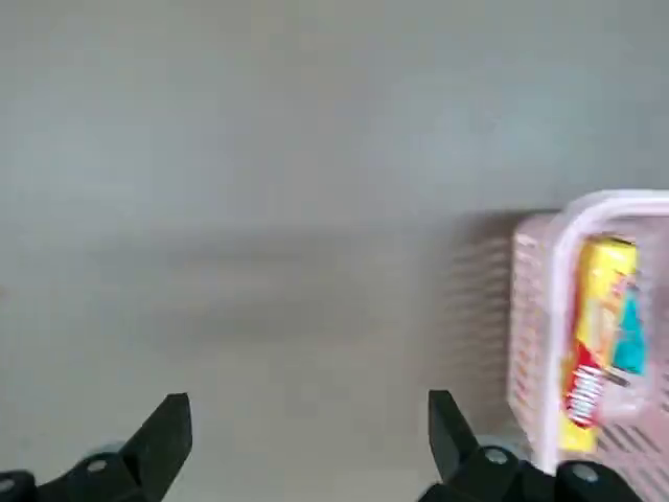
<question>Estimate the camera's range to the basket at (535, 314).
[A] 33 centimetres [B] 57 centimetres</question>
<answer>A</answer>
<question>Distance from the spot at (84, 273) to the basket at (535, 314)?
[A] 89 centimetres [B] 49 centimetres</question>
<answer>B</answer>
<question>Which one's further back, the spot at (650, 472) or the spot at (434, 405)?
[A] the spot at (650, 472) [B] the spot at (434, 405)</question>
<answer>A</answer>
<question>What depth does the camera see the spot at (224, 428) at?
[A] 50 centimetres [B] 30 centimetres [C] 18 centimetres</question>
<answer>A</answer>
